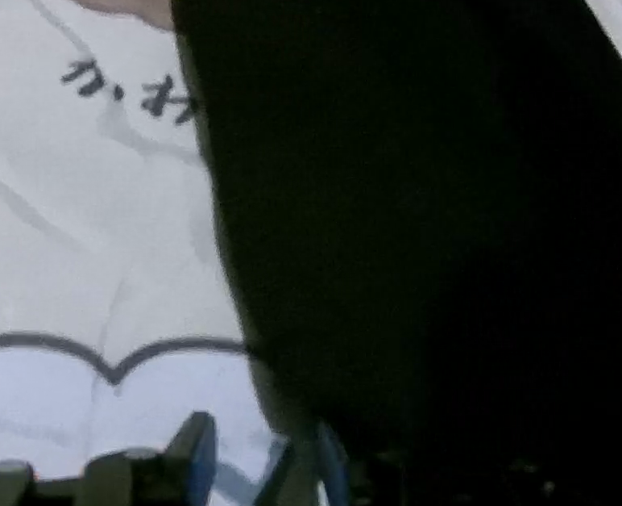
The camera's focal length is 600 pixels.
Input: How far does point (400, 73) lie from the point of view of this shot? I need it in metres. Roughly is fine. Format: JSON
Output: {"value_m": 0.23}
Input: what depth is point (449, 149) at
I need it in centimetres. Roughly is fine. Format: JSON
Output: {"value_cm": 23}
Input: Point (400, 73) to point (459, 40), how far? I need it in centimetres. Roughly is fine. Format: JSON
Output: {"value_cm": 5}
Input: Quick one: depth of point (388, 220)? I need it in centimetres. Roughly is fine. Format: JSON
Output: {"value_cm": 21}
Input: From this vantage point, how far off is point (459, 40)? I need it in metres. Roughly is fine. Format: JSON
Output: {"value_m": 0.26}
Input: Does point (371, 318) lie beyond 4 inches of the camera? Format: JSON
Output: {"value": true}
